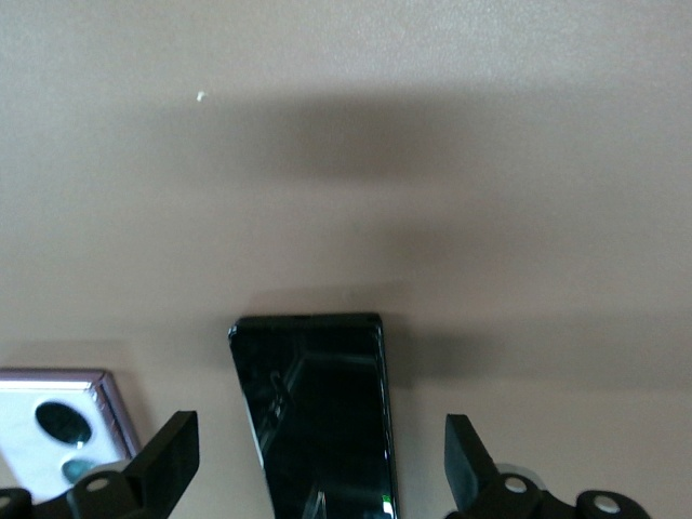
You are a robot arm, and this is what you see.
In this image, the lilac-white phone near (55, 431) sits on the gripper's left.
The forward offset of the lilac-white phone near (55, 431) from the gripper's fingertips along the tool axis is 6.2 centimetres.
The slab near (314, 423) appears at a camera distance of 20.7 centimetres.
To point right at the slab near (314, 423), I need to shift 0.7 centimetres to the left and 2.0 centimetres down.
